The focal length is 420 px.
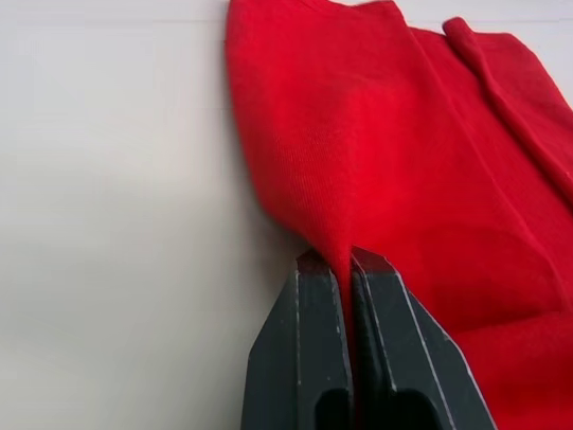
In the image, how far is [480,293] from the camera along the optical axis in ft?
0.32

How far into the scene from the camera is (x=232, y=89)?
5.85 inches

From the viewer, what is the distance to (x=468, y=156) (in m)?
0.14

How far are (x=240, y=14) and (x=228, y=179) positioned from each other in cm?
10.0

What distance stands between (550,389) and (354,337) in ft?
0.14

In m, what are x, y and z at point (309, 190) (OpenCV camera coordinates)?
(0.005, -0.006, 0.098)

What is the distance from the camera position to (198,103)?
0.14 meters

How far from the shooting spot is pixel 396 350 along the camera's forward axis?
0.199 ft

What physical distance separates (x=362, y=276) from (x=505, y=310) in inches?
1.71

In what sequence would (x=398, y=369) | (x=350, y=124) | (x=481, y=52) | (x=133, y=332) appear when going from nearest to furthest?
1. (x=398, y=369)
2. (x=133, y=332)
3. (x=350, y=124)
4. (x=481, y=52)

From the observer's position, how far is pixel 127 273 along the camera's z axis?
9.6 cm

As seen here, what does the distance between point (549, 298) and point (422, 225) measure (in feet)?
0.11

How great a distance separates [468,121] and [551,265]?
0.267 ft

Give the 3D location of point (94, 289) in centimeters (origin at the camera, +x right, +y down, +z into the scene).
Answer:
(-4.3, 1.7, 9.2)

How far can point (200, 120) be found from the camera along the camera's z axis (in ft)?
0.45

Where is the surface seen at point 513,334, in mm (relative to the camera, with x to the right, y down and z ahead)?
(47, 25, 86)

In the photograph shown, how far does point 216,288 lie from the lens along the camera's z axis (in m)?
0.10

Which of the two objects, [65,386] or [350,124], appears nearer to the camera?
[65,386]

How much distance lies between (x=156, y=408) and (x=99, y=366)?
0.047 feet

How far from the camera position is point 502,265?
0.336 ft

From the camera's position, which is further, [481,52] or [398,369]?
[481,52]

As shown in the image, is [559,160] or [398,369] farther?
[559,160]

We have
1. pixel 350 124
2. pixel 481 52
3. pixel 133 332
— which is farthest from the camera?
pixel 481 52
